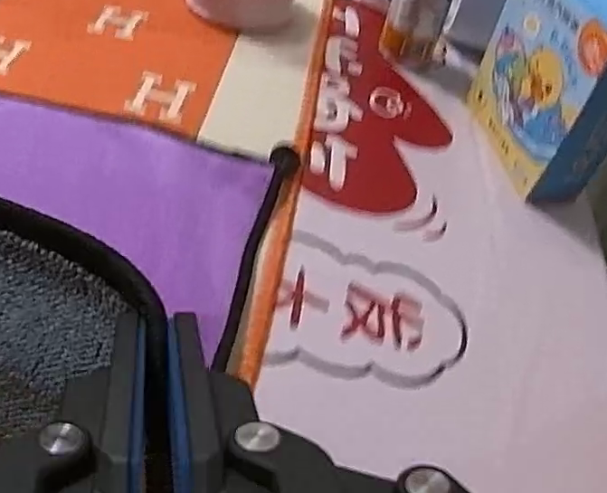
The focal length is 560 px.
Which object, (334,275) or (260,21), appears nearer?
(334,275)

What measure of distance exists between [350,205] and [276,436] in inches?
11.83

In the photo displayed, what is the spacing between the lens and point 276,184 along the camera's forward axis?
13.78 inches

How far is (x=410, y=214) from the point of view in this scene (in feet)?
1.26

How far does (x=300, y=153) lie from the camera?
39.0 centimetres

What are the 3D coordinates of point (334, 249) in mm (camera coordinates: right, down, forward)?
(19, 2, 347)

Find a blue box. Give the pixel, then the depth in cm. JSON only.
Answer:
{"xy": [559, 78], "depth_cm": 36.7}

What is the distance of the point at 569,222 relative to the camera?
425 millimetres

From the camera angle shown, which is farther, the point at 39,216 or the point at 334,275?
the point at 334,275

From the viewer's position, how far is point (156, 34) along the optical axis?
445 mm

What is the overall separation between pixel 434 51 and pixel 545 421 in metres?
0.38

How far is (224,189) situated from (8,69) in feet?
0.69

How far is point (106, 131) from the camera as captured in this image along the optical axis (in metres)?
0.35

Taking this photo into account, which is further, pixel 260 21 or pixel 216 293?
pixel 260 21

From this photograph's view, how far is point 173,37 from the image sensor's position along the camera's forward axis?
0.45 m

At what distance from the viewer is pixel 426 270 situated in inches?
13.98

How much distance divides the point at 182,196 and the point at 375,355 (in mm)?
149

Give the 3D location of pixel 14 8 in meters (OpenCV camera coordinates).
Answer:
(-0.262, -0.223, 0.431)
